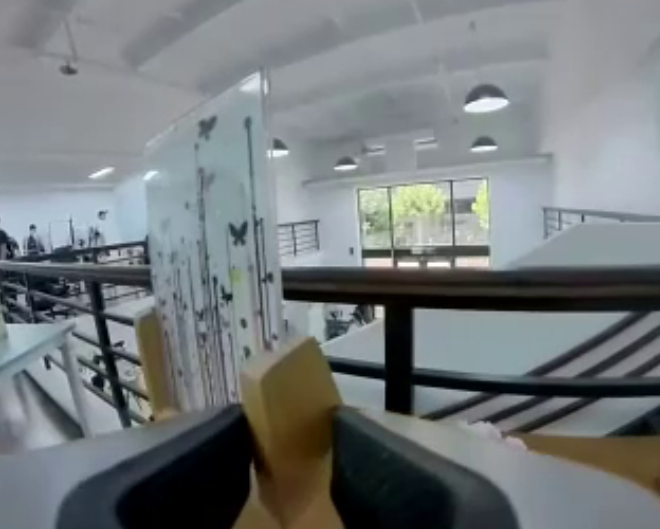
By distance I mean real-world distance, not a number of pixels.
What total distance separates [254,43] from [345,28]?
1.27m

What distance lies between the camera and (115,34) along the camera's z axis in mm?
2860

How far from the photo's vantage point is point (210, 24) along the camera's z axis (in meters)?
3.12

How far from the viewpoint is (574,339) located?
1.66 meters

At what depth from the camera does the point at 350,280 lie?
0.67 metres

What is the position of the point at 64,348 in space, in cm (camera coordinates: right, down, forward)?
(-117.8, 39.6, 114.3)

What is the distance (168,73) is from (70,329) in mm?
4523

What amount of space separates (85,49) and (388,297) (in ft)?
16.04

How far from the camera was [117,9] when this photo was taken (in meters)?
2.44

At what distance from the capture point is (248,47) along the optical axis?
151.75 inches

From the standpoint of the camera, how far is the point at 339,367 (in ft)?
2.43

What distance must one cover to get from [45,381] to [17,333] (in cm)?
116.0

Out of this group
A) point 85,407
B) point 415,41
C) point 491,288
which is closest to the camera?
point 491,288

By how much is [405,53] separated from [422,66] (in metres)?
0.44

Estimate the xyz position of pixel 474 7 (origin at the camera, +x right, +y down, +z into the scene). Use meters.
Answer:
(1.787, -2.990, 2.993)

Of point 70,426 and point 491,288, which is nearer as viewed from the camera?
point 491,288

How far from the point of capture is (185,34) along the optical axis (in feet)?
9.93

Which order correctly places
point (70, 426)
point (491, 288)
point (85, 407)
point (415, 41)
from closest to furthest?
point (491, 288) < point (85, 407) < point (70, 426) < point (415, 41)

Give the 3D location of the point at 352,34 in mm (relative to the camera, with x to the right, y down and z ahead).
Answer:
(346, -3007, 3632)

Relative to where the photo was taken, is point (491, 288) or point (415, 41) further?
point (415, 41)

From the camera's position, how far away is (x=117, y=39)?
2968 millimetres

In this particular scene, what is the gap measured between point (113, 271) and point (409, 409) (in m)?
1.15
